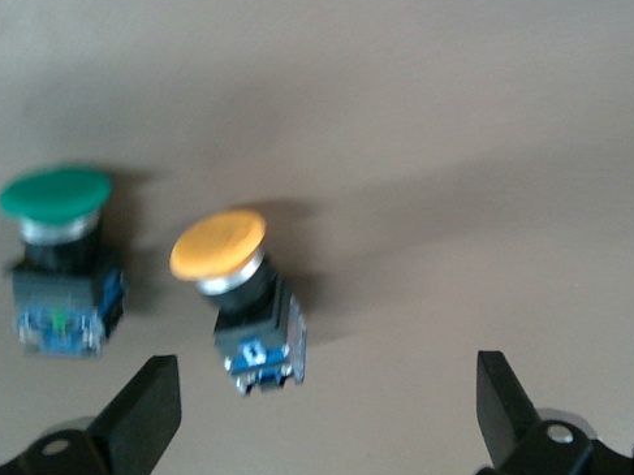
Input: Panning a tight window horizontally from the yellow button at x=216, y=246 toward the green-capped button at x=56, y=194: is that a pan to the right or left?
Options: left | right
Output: left
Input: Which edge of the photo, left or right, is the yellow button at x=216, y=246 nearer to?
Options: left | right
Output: left
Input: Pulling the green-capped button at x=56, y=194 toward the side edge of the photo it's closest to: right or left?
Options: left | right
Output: left
